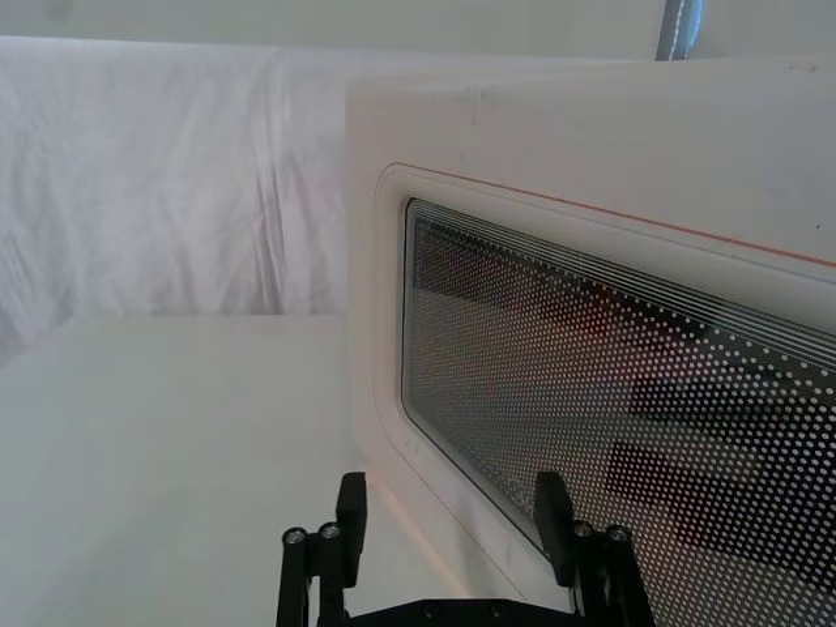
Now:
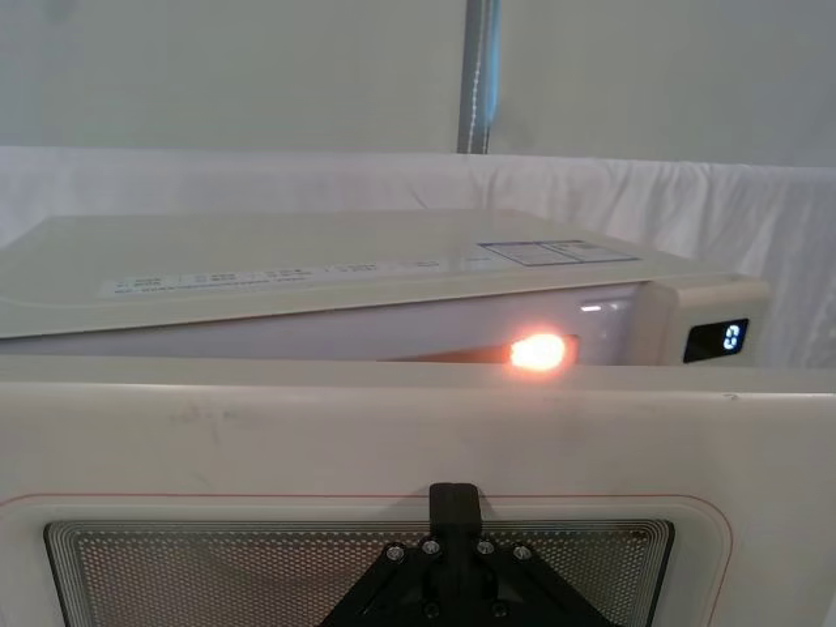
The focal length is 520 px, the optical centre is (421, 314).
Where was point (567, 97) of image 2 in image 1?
[779, 18]
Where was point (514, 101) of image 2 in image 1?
[718, 25]
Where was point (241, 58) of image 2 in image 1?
out of view
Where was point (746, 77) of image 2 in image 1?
out of view
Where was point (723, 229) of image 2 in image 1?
out of view
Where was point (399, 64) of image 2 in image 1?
out of view
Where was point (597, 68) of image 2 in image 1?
out of view
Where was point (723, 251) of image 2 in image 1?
out of view
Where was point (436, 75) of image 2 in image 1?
out of view
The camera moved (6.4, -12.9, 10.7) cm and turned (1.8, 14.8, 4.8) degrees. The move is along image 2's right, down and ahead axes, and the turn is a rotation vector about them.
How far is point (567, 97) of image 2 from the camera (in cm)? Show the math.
Match in image 1: (779, 18)
Lens distortion: small
With the camera's turn undone = (779, 18) rotated by (-1.8, -14.8, -4.8) degrees = (583, 53)
Parallax in y = 53 - 97 = -44 px
Pixels from centre = 53 - 314 = -261 px
Depth = (focal length · move down - pixels from centre · move ahead) / parallax = (520 · (-12.9) - (-261) · 10.7) / (-44) = (-6708 - (-2792.7)) / (-44) = -3915.3 / (-44) = 89.0 cm
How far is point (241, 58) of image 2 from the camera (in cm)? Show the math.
Match in image 1: out of view, so can't triangulate
Estimated depth ≈ 68.9 cm
